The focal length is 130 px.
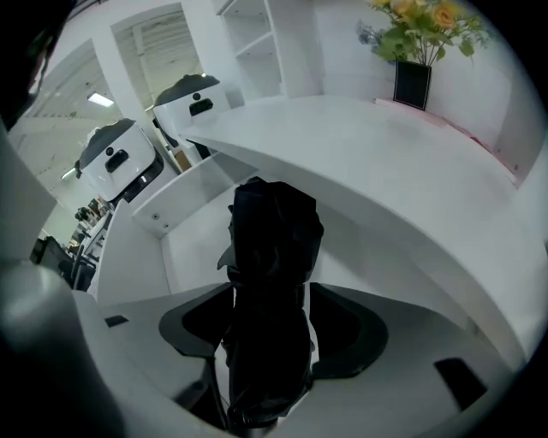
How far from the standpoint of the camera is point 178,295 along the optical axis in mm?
59

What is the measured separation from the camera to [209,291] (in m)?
0.070
